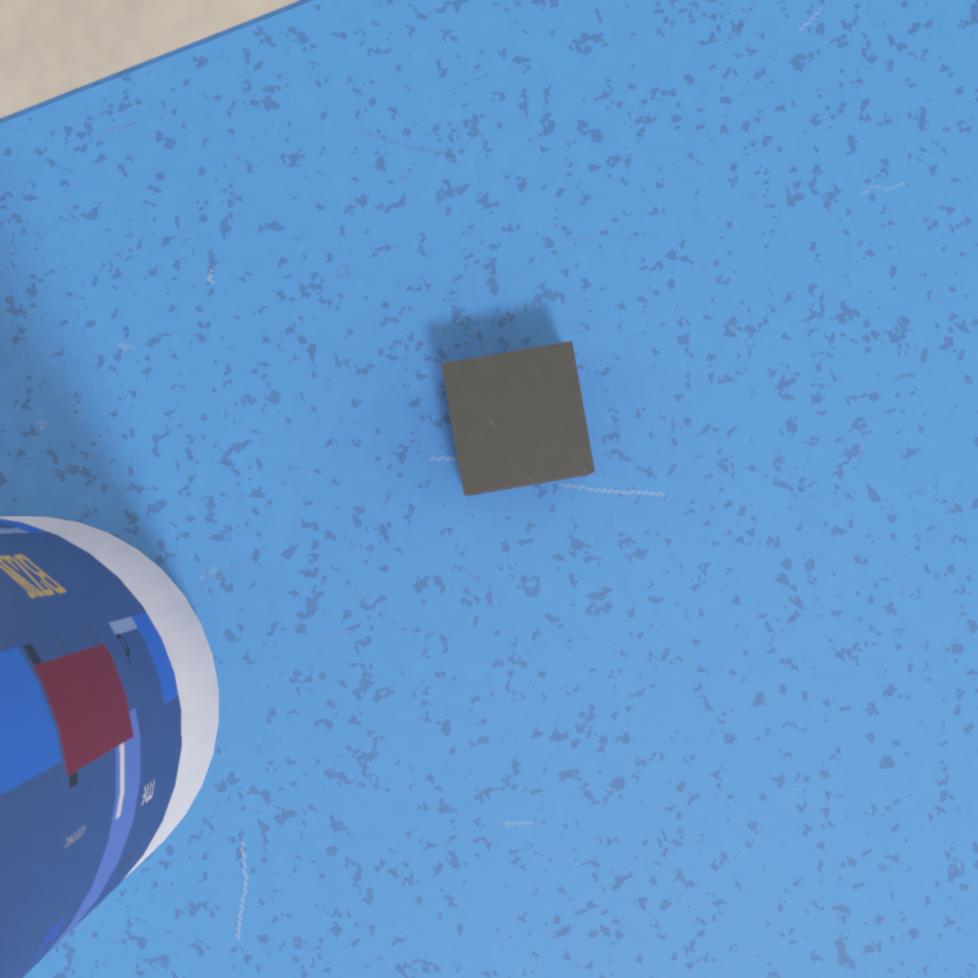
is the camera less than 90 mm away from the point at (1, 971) No
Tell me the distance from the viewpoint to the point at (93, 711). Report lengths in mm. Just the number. 239
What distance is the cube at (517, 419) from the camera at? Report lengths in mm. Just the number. 311
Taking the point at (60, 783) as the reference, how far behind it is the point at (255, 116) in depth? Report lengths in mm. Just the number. 125
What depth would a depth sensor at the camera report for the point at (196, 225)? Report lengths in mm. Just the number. 340
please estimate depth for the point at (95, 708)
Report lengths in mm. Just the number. 240
